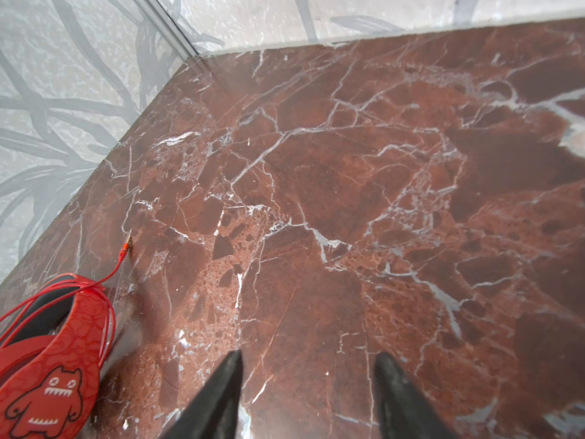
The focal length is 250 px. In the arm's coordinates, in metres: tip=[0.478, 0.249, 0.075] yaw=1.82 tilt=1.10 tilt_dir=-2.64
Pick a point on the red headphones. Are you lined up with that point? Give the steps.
Red headphones: pixel (30, 392)
Going straight down, the gripper lands at: (351, 372)
Error right in the picture: about -0.212 m
Error up in the picture: about -0.007 m
Picture right, in the arm's axes = (cos(yaw), sin(yaw)) = (cos(1.82), sin(1.82)) = (-0.247, 0.969)
Picture up, in the arm's axes = (-sin(yaw), cos(yaw)) = (-0.969, -0.247)
Move = error right * picture right + error up * picture up = -0.212 * (-0.247, 0.969) + (-0.007) * (-0.969, -0.247) = (0.059, -0.204) m
Goal = tip + move = (0.478, 0.249) + (0.059, -0.204) = (0.537, 0.045) m
Length of the move = sqrt(0.059^2 + (-0.204)^2) = 0.212 m
Lined up (within 0.02 m)? 0.212 >= 0.02, so no
